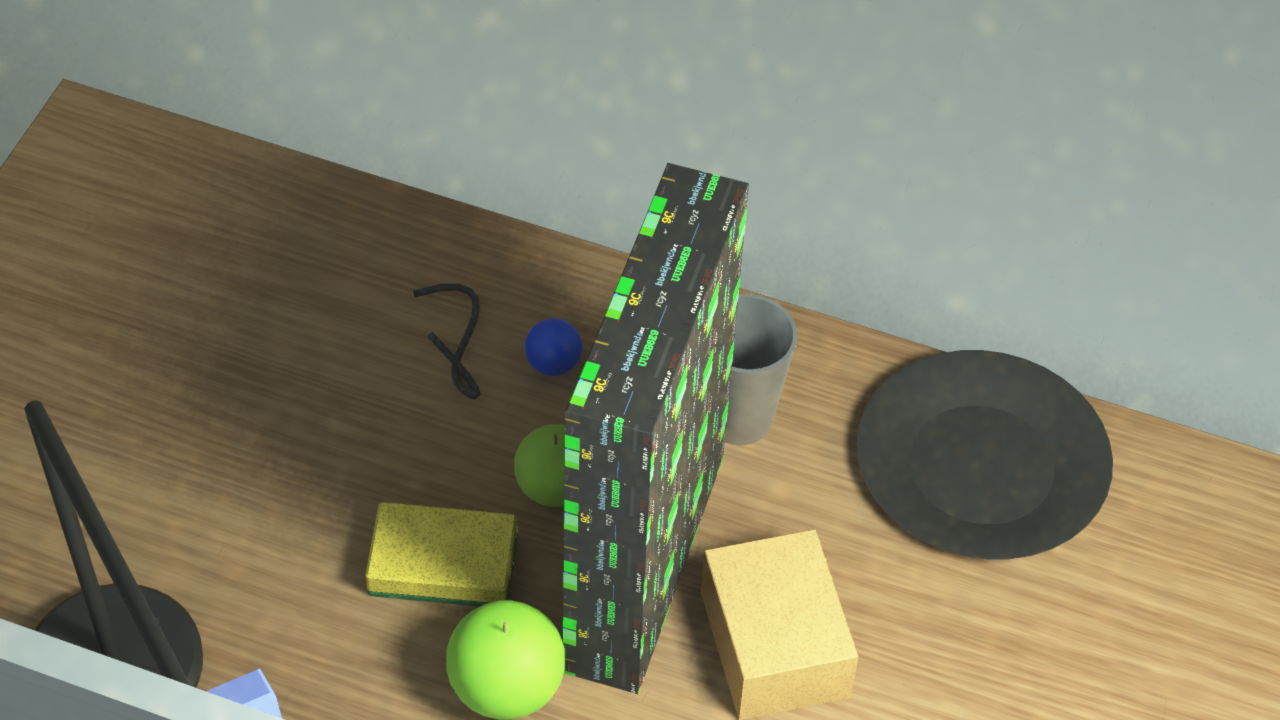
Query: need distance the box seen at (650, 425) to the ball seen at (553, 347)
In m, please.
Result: 0.38
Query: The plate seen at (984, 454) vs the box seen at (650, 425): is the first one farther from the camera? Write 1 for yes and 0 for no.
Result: 1
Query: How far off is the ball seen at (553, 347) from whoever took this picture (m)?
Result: 1.94
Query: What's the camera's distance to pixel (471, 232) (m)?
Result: 2.06
